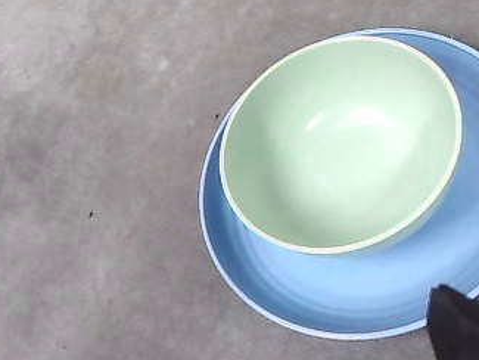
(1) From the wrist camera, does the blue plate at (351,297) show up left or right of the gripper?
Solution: Right
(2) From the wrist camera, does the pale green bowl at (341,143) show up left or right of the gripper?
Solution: Right
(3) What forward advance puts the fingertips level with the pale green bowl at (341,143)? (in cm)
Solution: 29.3 centimeters
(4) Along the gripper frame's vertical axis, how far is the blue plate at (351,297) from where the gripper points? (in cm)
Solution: Down: 14.3 centimeters
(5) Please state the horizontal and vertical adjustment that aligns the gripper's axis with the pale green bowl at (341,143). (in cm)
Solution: Right: 10.0 centimeters; down: 7.9 centimeters
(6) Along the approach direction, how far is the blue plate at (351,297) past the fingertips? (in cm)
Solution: 21.6 centimeters
